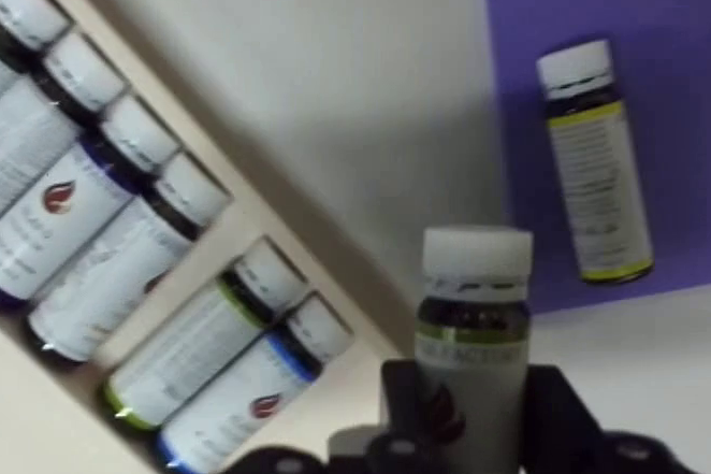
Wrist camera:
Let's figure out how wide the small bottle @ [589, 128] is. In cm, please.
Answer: ~2.4 cm
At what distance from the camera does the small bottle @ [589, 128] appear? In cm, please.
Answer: ~25.1 cm
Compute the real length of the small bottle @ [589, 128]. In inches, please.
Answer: ~3.1 in
